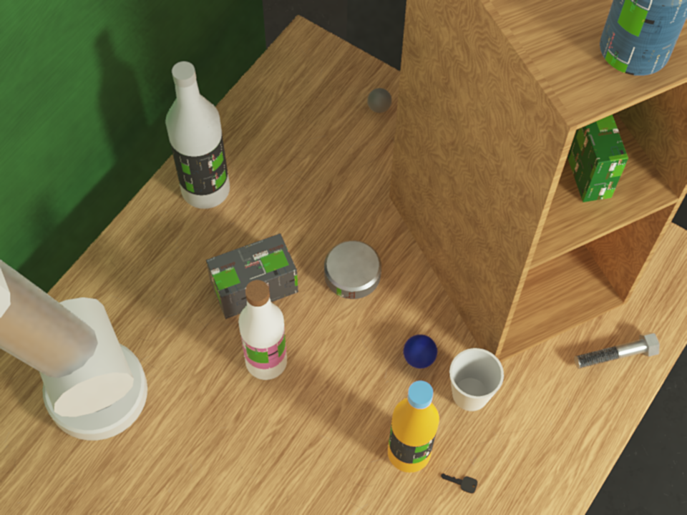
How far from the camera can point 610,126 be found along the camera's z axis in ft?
4.469

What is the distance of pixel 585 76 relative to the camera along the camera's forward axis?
113.6 cm

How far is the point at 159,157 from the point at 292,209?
33.4cm

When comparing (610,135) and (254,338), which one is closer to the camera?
(610,135)

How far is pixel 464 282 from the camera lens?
1606mm

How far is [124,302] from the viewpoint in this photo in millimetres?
1695

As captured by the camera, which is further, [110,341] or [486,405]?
[486,405]

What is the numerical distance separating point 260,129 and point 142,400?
49.1 centimetres

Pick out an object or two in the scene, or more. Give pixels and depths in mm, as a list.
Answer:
- box (250, 267): 1639 mm
- ball (379, 100): 1823 mm

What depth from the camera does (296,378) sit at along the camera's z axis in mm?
1642

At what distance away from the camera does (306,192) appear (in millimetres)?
1785

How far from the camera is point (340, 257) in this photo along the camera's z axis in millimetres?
1693

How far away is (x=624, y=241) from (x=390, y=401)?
400 mm

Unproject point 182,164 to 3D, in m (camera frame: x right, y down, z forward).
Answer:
(-0.234, -0.135, 1.667)

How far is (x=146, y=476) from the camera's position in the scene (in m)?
1.574

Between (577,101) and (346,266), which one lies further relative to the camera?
(346,266)

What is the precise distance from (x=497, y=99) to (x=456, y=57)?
0.289 ft

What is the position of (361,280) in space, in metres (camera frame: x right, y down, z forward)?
(0.027, 0.033, 1.676)
